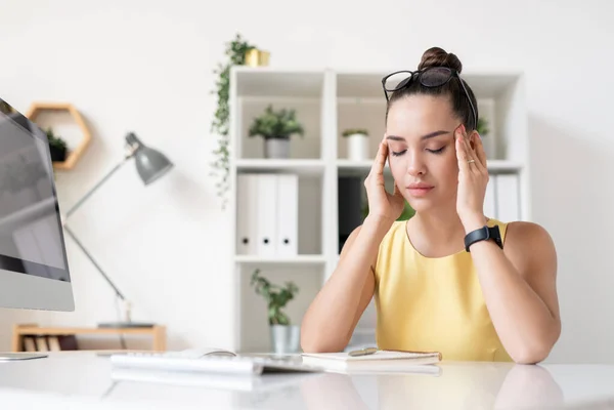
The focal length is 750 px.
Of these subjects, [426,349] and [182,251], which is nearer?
[426,349]

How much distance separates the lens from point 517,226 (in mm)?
1564

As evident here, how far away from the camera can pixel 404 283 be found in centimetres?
157

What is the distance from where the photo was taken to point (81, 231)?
313 centimetres

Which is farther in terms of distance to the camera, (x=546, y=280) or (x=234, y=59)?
(x=234, y=59)

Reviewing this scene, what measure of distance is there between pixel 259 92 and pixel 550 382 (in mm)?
2367

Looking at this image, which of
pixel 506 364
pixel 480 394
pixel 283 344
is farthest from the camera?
pixel 283 344

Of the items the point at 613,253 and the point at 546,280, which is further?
the point at 613,253

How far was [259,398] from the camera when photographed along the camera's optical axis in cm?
64

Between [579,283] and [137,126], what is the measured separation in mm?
1969

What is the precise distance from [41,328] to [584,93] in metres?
2.43

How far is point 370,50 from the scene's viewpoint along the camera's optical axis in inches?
127

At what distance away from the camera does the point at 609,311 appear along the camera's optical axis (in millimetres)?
3115

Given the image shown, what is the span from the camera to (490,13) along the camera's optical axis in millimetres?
3262

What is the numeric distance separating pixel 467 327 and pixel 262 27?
2.07 metres

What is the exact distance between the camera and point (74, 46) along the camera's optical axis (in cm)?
322

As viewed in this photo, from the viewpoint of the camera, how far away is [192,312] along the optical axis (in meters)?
3.10

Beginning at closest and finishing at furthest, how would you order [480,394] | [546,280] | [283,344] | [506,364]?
[480,394], [506,364], [546,280], [283,344]

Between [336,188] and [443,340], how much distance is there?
132 centimetres

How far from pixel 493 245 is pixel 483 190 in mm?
167

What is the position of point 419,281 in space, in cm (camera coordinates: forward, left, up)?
(156, -23, -16)

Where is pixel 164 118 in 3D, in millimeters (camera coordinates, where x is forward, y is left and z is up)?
(3172, 606, 367)

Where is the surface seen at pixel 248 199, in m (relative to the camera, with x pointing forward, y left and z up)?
(2.79, 0.22, 0.02)
